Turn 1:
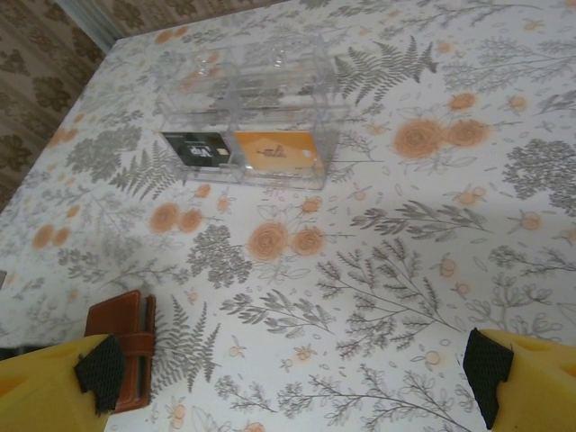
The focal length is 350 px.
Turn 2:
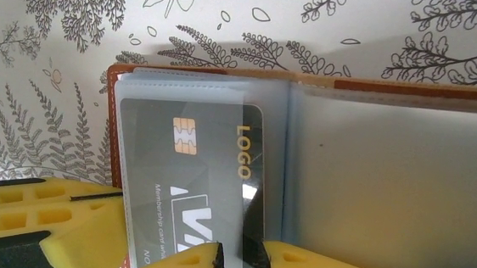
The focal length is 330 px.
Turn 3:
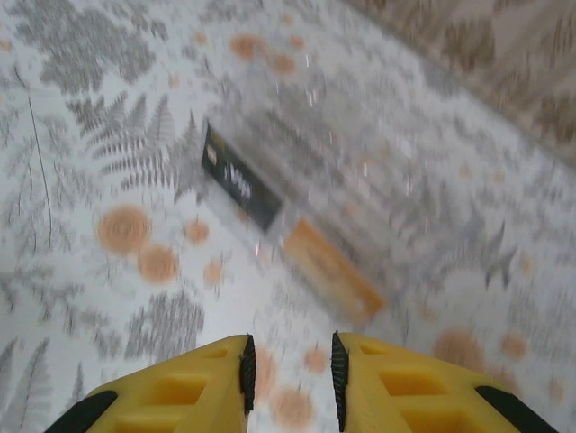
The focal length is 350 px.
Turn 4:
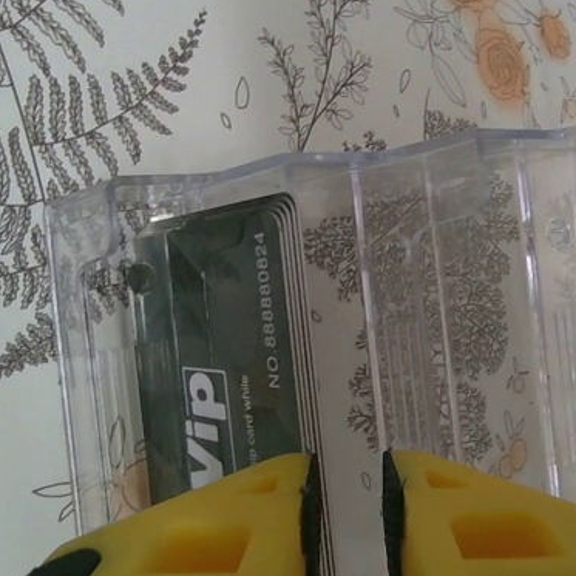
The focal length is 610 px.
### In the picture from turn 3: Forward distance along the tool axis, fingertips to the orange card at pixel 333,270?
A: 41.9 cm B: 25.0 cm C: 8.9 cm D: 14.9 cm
D

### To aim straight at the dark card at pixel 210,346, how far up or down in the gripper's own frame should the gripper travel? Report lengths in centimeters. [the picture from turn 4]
up: 0.6 cm

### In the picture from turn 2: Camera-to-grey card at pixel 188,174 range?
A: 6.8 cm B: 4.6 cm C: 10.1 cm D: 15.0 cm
C

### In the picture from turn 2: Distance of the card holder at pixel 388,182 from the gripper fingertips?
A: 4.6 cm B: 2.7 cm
A

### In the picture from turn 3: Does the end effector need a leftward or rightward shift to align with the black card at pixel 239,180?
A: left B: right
A

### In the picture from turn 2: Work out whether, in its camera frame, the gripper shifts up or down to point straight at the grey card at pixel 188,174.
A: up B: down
A

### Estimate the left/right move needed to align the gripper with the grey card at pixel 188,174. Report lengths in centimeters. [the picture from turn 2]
left: 1.6 cm

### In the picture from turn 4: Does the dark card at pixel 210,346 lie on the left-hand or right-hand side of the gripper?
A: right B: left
B

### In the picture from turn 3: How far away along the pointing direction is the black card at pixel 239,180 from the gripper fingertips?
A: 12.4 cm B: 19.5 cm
B

